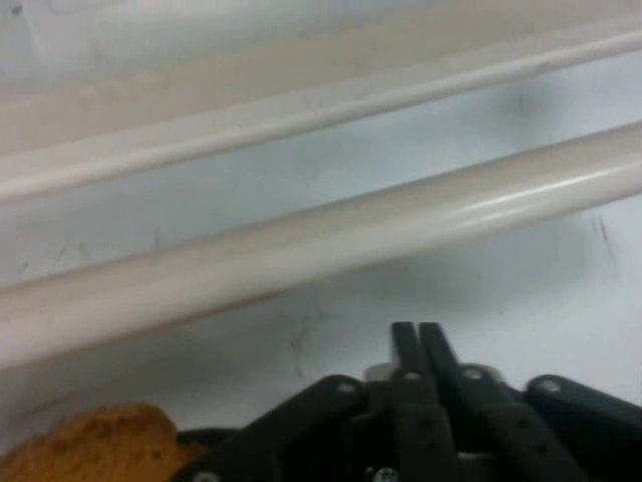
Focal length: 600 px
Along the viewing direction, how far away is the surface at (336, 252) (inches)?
6.7 inches
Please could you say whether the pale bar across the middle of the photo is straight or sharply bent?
The part of the bar in view is not sharply bent and looks nearly straight.
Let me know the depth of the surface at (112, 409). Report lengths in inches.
7.5 inches
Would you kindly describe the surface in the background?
A scuffed, whitish surface
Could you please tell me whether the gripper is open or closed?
The gripper looks closed, with its two fingertips close together.
